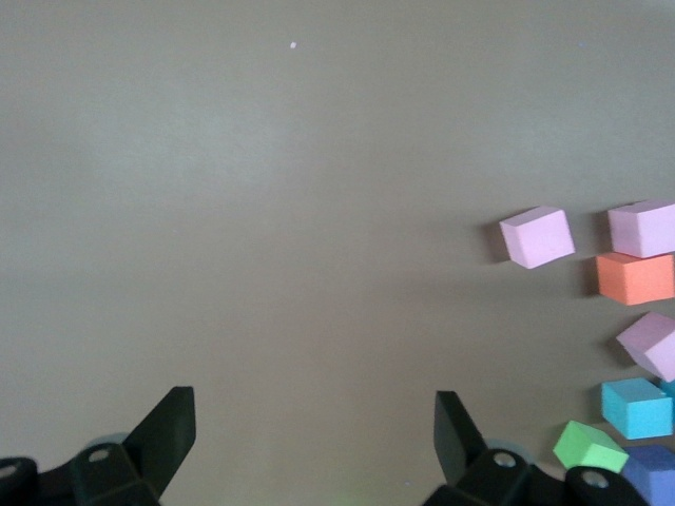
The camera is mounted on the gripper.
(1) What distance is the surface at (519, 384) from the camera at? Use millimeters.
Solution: Approximately 631 millimeters.
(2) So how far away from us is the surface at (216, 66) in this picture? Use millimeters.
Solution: 551 millimeters from the camera.
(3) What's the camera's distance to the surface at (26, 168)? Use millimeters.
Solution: 580 millimeters from the camera.
